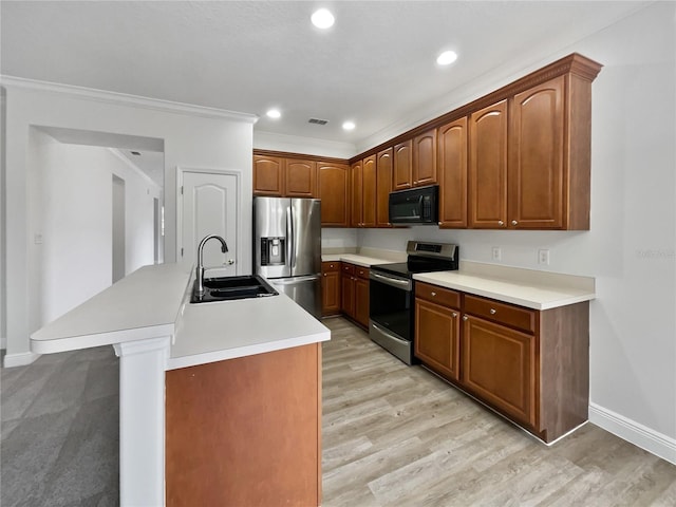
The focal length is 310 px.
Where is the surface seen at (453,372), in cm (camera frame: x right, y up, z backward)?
(93, -96, -248)

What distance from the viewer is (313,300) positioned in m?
4.16

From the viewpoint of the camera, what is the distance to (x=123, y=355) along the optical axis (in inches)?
35.5

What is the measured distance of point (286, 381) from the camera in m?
1.22

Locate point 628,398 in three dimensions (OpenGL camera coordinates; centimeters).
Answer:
(185, -92, -195)

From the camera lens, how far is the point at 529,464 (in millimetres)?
1737

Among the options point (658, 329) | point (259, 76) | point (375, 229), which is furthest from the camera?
point (375, 229)

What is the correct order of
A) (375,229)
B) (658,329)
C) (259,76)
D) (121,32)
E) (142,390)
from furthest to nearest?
1. (375,229)
2. (259,76)
3. (121,32)
4. (658,329)
5. (142,390)

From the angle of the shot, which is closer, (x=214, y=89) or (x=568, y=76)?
(x=568, y=76)

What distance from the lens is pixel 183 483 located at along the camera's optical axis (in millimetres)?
1053

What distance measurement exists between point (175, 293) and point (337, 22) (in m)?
1.99

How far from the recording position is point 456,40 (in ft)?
7.38

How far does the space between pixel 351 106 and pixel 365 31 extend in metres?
1.37

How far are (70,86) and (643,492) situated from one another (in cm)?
522

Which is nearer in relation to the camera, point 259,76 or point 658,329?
point 658,329

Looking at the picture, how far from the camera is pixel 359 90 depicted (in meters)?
3.10

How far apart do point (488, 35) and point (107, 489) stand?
11.9 feet

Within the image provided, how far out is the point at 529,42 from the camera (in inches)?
89.4

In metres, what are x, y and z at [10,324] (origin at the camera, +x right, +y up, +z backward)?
(-3.15, -0.68, -2.95)

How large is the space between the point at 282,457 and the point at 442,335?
5.75ft

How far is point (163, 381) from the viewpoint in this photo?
96cm

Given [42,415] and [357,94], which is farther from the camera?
[357,94]

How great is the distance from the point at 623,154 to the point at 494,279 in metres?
1.20
